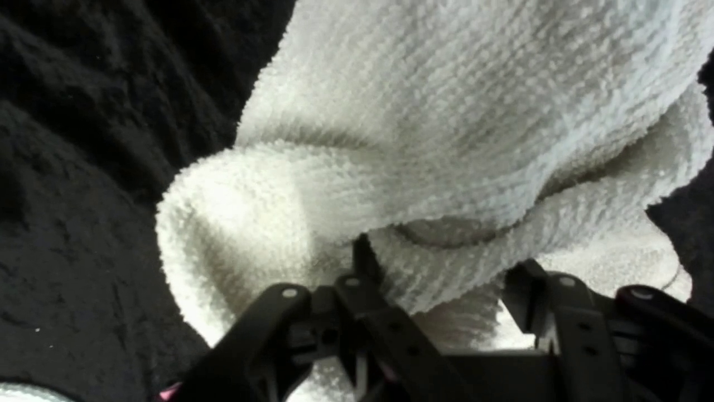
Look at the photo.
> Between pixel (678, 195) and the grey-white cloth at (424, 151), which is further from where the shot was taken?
pixel (678, 195)
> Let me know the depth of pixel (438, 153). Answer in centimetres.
12.0
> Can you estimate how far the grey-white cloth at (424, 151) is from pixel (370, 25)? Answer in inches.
1.5
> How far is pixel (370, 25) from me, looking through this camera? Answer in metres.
0.116
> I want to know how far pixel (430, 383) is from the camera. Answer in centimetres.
7.5
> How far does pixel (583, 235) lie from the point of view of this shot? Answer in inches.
4.8
